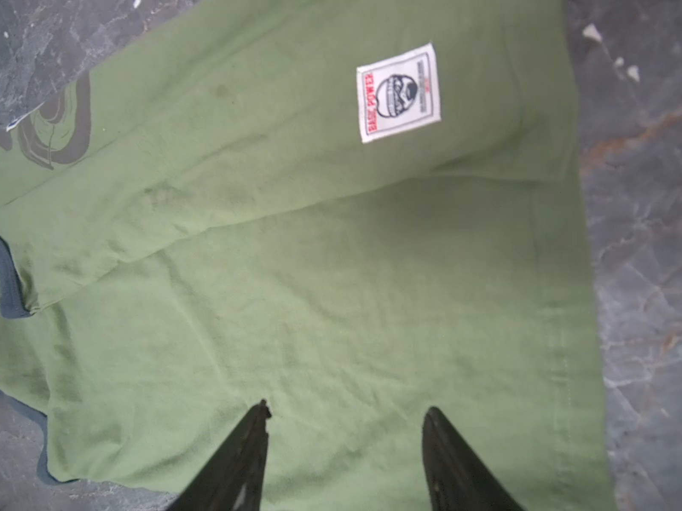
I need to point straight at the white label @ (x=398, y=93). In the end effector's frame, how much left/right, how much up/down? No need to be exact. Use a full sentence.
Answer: Move the gripper 3 cm to the right and 9 cm up.
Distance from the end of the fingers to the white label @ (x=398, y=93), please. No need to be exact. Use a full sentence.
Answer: The straight-line distance between the gripper tips and the white label @ (x=398, y=93) is 15 cm.
